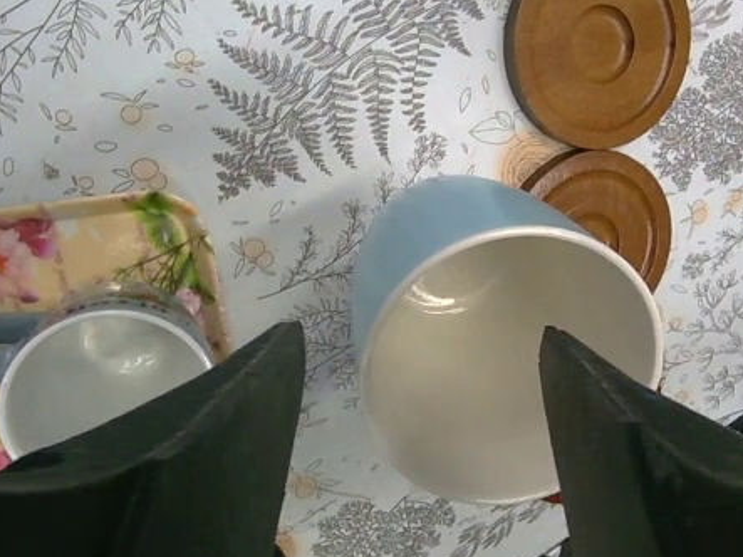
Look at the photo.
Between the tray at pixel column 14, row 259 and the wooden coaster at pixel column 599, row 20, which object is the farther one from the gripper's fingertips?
The wooden coaster.

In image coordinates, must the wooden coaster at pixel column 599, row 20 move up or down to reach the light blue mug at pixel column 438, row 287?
Down.

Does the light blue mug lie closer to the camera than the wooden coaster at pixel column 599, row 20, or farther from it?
Closer.

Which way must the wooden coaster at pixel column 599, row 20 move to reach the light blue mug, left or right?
Left.

